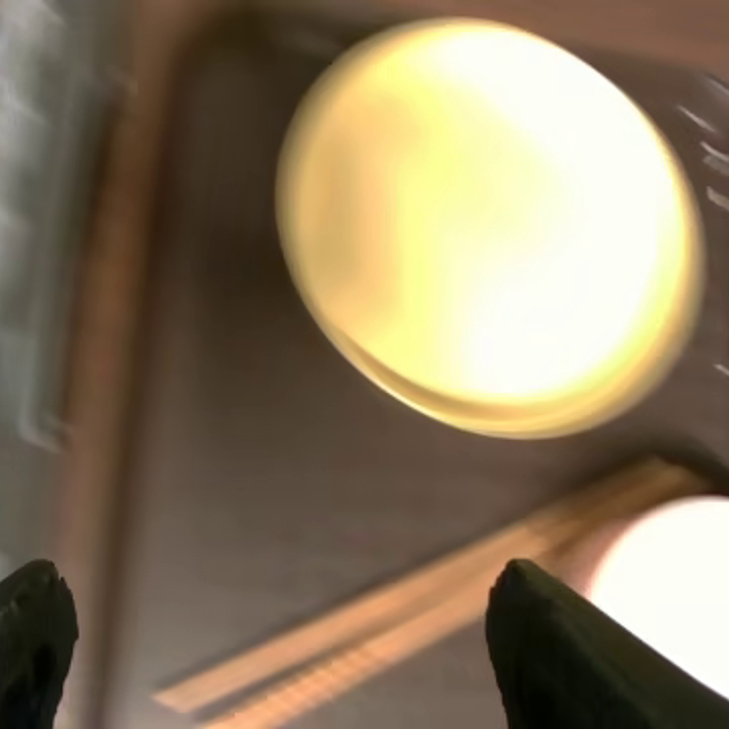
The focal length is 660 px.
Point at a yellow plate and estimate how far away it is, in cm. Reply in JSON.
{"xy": [491, 223], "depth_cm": 30.3}
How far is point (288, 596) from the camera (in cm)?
26.7
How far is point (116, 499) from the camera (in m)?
0.265
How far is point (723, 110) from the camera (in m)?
0.330
